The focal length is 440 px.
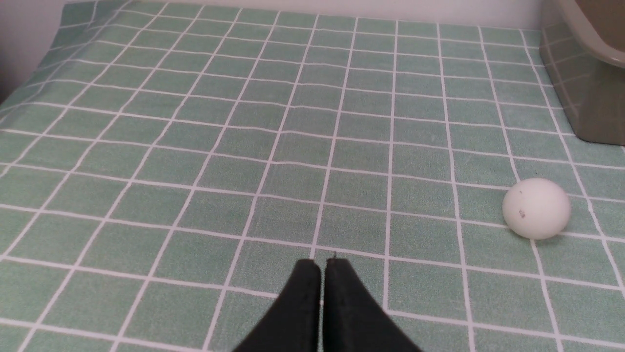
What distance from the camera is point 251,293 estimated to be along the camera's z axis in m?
0.263

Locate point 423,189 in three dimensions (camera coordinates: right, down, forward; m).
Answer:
(0.081, 0.006, 0.329)

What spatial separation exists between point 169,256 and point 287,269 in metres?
0.075

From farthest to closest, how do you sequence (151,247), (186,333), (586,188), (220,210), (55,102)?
1. (55,102)
2. (586,188)
3. (220,210)
4. (151,247)
5. (186,333)

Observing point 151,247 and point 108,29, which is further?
point 108,29

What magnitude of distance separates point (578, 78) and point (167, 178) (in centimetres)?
33.7

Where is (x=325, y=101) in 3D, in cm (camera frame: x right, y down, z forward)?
(1.0, -7.4, 40.7)

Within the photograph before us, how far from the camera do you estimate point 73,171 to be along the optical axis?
1.083 ft

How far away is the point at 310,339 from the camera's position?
7.8cm

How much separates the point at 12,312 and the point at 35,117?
0.190m

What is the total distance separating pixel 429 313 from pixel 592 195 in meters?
0.171

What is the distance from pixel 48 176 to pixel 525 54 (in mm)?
472

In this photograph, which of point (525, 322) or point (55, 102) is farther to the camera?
point (55, 102)

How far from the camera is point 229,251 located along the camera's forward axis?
0.284 metres

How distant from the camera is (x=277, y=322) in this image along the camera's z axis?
0.083 metres

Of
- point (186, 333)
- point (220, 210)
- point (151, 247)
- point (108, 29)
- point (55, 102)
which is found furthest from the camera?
point (108, 29)

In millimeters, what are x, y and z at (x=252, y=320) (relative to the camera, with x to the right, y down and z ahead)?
(-35, 79, 250)

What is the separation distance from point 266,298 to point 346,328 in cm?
18.8

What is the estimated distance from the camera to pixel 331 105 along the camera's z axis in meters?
0.402

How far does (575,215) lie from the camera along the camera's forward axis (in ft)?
1.034

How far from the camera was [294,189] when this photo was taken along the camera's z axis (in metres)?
0.325

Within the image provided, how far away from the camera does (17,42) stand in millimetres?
614

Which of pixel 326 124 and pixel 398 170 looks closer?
pixel 398 170
